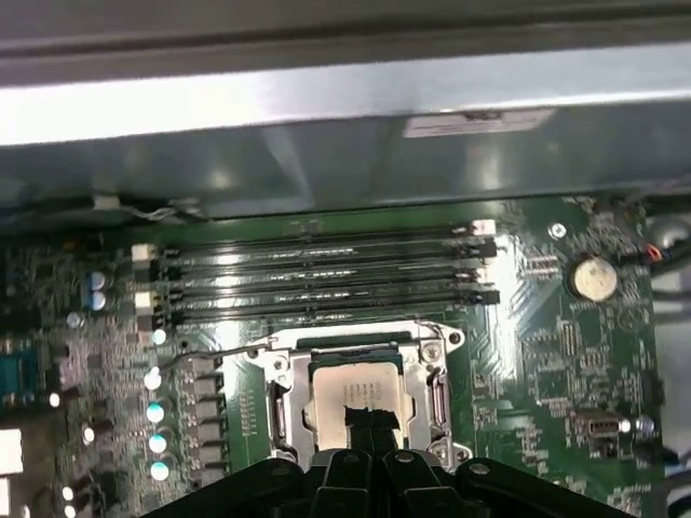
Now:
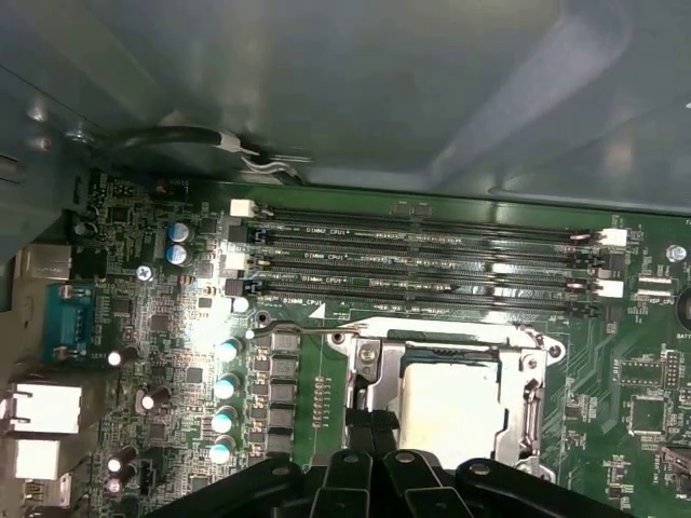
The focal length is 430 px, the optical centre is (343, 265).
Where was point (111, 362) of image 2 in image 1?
[52, 403]
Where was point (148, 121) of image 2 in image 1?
[19, 199]
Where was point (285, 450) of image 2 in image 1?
[218, 460]
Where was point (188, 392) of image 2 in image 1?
[128, 419]
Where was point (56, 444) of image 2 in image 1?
[6, 482]
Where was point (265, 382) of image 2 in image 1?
[194, 402]
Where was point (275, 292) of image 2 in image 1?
[192, 321]
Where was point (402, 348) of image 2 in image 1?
[308, 355]
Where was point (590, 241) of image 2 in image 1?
[467, 233]
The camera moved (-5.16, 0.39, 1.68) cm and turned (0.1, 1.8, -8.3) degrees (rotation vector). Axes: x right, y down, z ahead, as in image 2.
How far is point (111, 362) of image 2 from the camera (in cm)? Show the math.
Same point in image 1: (52, 403)
Lens distortion: small
With the camera's turn undone = (52, 403) rotated by (-0.1, -1.8, 8.3) degrees = (14, 362)
Shift in x = 14 - 111 = -97 px
Pixels from centre = 14 - 343 = -329 px
Depth = (focal length · move right - pixels from centre · move ahead) / shift = (430 · (-5.16) - (-329) · 1.68) / (-97) = (-2218.8 - (-552.72)) / (-97) = -1666.08 / (-97) = 17.2 cm
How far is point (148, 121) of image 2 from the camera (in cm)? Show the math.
Same point in image 1: (19, 199)
Lens distortion: small
With the camera's turn undone = (19, 199) rotated by (-0.1, -1.8, 8.3) degrees = (11, 150)
Shift in x = 11 - 148 = -137 px
Pixels from centre = 11 - 343 = -332 px
Depth = (focal length · move right - pixels from centre · move ahead) / shift = (430 · (-5.16) - (-332) · 1.68) / (-137) = (-2218.8 - (-557.76)) / (-137) = -1661.04 / (-137) = 12.1 cm
